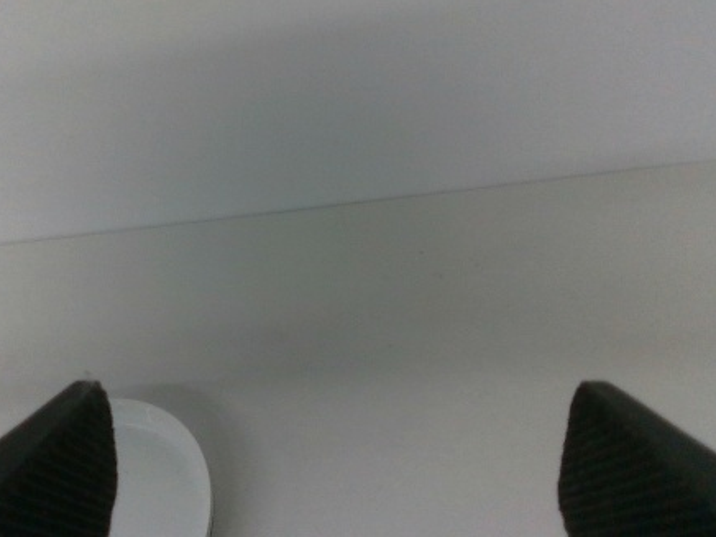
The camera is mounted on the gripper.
| the stacked bowls @ (156, 472) in-plane end effector correction | Left 10.0 centimetres, down 24.6 centimetres. |
